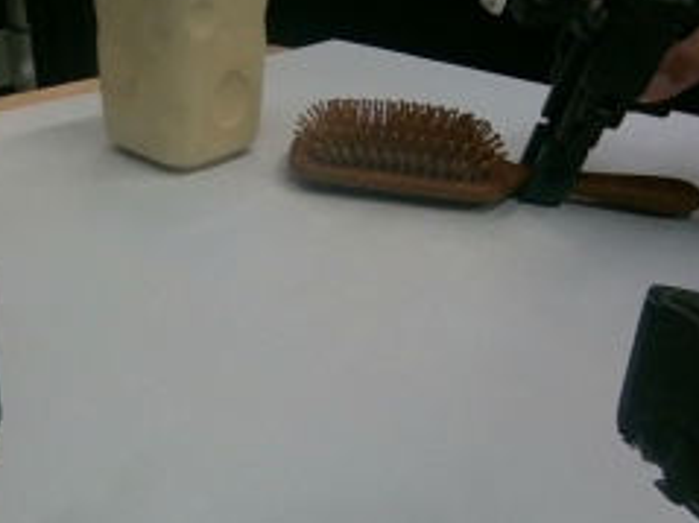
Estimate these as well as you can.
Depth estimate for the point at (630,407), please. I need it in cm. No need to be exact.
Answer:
10
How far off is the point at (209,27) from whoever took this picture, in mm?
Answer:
342
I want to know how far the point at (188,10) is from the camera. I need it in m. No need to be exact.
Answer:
0.33
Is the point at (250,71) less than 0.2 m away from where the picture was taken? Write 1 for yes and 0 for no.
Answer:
0
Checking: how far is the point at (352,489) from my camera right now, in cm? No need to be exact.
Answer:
19
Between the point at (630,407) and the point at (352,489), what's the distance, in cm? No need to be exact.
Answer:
11
